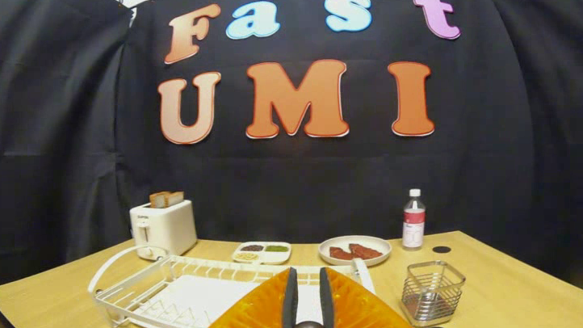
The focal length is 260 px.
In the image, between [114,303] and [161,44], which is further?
[161,44]

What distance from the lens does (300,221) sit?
82.9cm

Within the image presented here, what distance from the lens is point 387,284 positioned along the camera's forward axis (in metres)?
0.44

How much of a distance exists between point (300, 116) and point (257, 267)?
55.3cm

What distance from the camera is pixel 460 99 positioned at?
76.5 centimetres

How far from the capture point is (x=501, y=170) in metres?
0.72

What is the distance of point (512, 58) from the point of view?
2.296 ft

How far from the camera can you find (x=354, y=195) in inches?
31.82

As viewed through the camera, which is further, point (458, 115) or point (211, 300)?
point (458, 115)

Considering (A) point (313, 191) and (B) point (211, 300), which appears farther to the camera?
(A) point (313, 191)

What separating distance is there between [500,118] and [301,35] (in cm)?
79.9

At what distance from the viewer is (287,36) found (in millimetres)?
838

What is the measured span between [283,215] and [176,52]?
0.82 m

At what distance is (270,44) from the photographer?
2.779 ft

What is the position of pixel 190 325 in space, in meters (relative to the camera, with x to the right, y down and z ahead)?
(-0.157, 0.283, 0.309)

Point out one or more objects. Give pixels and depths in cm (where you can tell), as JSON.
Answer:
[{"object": "wire basket", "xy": [432, 292]}, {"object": "orange plate", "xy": [258, 316], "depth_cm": 8.7}, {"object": "toaster", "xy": [163, 227], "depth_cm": 57.6}, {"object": "pale wooden worktop", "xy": [509, 312]}, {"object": "white dish rack", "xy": [161, 292], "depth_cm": 40.5}, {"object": "bottle", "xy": [413, 220], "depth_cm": 61.2}]

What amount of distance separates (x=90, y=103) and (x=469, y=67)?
4.801 ft

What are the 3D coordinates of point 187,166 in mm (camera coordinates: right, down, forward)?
(-367, 12, 884)
